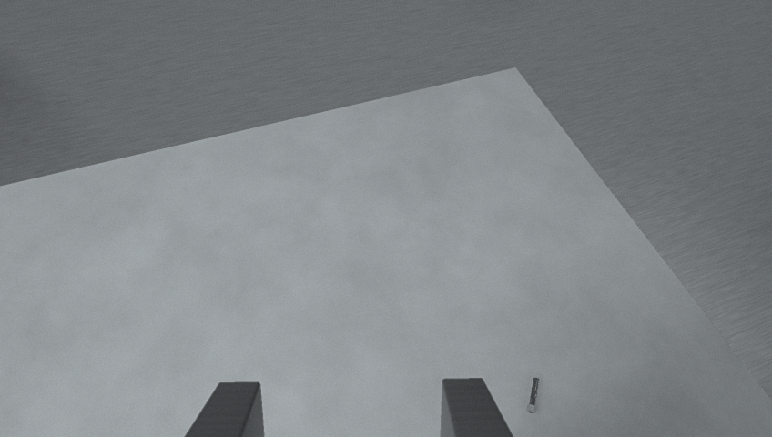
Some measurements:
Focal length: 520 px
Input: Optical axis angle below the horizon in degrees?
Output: 56
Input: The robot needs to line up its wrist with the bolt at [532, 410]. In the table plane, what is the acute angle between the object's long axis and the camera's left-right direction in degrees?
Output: 72
